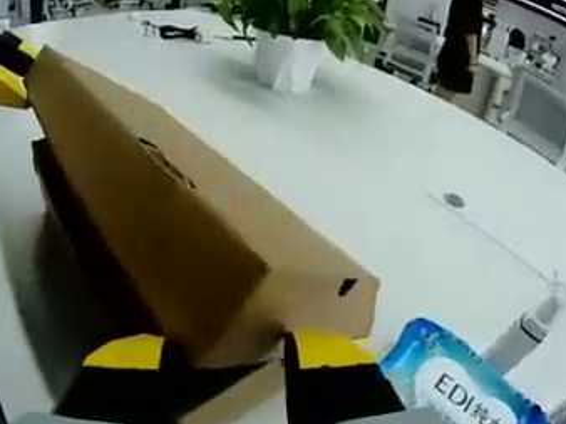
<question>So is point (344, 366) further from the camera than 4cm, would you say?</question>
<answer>Yep.</answer>
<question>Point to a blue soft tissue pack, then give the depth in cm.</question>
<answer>(466, 399), 21.7cm</answer>
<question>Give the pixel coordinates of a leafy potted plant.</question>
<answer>(295, 0)</answer>
